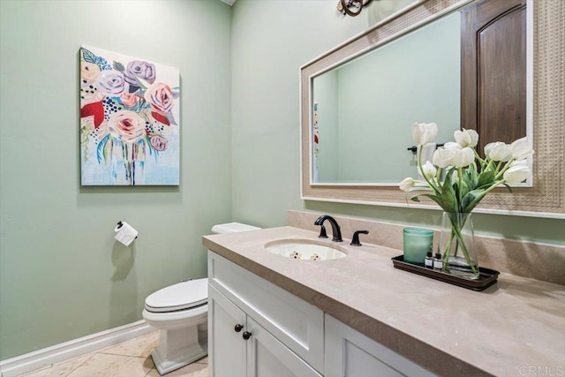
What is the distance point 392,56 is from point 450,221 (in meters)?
0.74

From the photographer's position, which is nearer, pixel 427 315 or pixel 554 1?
pixel 427 315

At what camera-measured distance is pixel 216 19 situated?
212 centimetres

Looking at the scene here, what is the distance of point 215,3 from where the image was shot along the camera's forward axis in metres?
2.11

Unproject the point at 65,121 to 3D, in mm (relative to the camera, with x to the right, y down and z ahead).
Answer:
(-1325, -410, 1548)

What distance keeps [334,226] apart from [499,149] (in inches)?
25.4

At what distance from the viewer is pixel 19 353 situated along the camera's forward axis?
1.44 meters

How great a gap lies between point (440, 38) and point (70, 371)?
97.0 inches

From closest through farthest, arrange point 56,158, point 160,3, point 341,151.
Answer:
1. point 341,151
2. point 56,158
3. point 160,3

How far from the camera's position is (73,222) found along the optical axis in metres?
1.58

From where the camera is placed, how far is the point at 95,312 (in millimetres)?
1659

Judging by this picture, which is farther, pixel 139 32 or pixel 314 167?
pixel 139 32

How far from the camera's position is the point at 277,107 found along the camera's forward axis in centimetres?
167

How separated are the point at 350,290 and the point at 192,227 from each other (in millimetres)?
1665

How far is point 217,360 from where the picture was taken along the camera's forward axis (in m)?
1.15

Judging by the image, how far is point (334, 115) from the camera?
1323mm

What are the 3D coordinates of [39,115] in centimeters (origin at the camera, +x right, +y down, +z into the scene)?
(-142, -43, 148)

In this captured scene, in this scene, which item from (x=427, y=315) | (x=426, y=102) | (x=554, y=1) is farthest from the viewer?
(x=426, y=102)

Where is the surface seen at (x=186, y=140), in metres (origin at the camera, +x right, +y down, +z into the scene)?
(-0.75, -0.37, 1.98)

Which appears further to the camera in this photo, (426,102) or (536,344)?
(426,102)

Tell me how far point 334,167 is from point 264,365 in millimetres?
906

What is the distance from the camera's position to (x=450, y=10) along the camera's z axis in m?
0.87

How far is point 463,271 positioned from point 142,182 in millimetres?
1859
